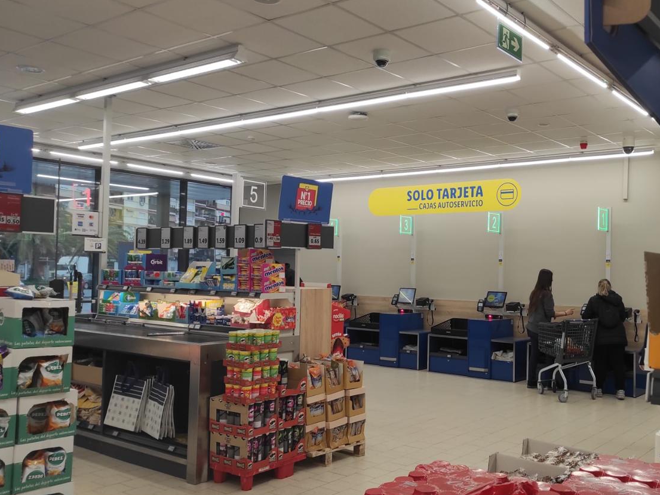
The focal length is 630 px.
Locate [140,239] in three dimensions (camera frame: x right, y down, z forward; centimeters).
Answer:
(-240, -11, 802)

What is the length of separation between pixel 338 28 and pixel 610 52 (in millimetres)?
4403

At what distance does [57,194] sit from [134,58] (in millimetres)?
6094

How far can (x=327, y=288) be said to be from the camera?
627cm

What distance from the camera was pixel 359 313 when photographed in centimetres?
1306

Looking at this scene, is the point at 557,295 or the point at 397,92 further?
the point at 557,295

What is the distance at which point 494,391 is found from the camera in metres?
9.12

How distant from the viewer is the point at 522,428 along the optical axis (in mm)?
6928

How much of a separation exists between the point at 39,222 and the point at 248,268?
6.20 feet

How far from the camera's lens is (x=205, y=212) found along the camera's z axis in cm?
1434

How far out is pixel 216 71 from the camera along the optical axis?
6572 mm

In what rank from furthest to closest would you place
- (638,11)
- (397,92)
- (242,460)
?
(397,92)
(242,460)
(638,11)

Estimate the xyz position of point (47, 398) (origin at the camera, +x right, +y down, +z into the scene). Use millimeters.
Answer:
(-1696, 907, 3804)

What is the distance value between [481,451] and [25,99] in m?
6.89

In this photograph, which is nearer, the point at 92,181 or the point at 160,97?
the point at 160,97

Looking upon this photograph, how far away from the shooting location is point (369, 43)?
572cm

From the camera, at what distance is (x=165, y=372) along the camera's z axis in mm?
5780

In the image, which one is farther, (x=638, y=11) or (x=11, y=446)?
(x=11, y=446)

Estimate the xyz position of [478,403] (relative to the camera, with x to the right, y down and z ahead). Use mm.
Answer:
(1946, 2047, 8230)

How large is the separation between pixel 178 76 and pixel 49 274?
6536 mm

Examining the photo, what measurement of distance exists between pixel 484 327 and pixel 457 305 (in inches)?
57.3

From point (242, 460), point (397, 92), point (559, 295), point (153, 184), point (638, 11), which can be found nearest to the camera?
point (638, 11)

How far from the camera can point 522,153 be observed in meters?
10.3
